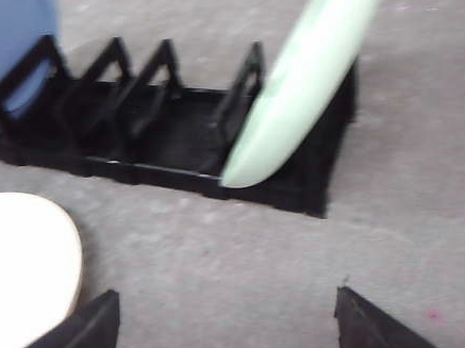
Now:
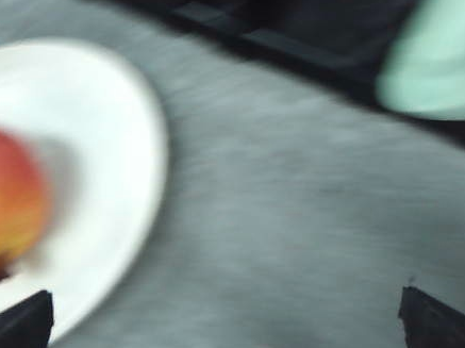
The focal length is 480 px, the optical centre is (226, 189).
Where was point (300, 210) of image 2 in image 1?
[184, 271]
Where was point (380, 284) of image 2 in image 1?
[242, 305]
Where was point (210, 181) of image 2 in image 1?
[118, 267]
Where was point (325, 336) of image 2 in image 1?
out of view
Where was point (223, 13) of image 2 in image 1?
[115, 155]
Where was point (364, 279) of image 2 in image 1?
[231, 305]
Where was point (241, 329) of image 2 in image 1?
out of view
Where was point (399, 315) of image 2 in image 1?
on the gripper
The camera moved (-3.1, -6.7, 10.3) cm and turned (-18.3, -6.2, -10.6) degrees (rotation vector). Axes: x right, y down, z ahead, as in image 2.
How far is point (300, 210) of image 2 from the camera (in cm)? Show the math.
In image 1: (184, 271)
Lens distortion: small
Without the rotation = (184, 271) rotated by (18.3, 6.2, 10.6) degrees = (236, 113)
Parallax in y = 113 − 210 = -97 px
Pixels from centre = 113 − 189 = -76 px
Depth = (focal length × move down − pixels from centre × move ahead) ÷ parallax = (480 × (-6.7) − (-76) × 10.3) ÷ (-97) = (-3216 − (-782.8)) ÷ (-97) = -2433.2 ÷ (-97) = 25.1 cm
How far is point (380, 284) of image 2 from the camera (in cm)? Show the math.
In image 1: (242, 305)
Lens distortion: small
Without the rotation = (242, 305) rotated by (18.3, 6.2, 10.6) degrees = (286, 156)
Parallax in y = 156 − 284 = -128 px
Pixels from centre = 156 − 189 = -33 px
Depth = (focal length × move down − pixels from centre × move ahead) ÷ parallax = (480 × (-6.7) − (-33) × 10.3) ÷ (-128) = (-3216 − (-339.9)) ÷ (-128) = -2876.1 ÷ (-128) = 22.5 cm
